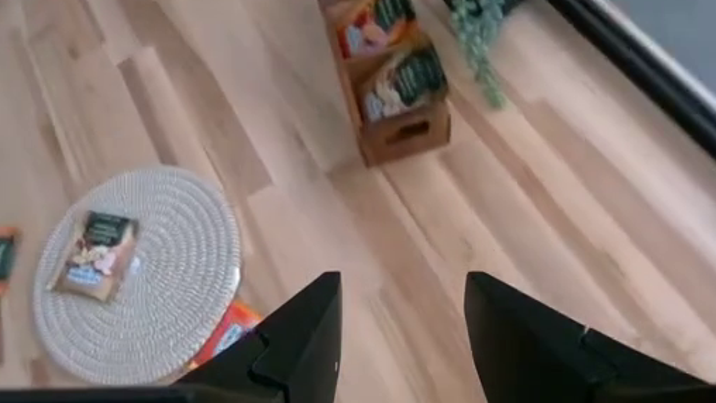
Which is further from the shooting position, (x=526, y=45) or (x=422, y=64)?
(x=526, y=45)

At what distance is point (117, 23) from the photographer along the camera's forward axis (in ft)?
1.738

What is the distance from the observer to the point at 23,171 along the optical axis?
1.554ft

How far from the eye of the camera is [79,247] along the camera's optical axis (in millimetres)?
418

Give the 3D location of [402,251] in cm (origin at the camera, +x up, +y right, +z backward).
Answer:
(-4.2, 3.7, -37.7)

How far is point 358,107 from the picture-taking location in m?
0.386

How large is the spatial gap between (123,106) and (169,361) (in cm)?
27.3

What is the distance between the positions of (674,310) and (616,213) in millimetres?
82

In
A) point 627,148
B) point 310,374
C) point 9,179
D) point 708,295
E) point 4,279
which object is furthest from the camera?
point 9,179

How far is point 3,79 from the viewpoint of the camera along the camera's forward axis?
0.527 meters

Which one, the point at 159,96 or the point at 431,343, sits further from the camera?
the point at 159,96

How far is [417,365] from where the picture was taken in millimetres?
343

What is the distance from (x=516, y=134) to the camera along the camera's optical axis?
15.66 inches

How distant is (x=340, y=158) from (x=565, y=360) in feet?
1.196

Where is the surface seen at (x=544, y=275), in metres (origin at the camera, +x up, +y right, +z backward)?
(-0.058, 0.146, -0.351)

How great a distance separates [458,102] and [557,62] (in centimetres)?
9.8

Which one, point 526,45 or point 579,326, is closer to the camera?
point 579,326

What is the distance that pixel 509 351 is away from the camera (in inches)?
3.10

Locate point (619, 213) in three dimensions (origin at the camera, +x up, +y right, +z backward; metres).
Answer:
(-0.010, 0.210, -0.358)

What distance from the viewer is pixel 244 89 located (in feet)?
1.527

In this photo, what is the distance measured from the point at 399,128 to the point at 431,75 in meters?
0.048

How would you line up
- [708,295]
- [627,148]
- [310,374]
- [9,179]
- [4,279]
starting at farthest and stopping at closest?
[9,179], [4,279], [627,148], [708,295], [310,374]

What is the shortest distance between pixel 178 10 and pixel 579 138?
1.465 ft
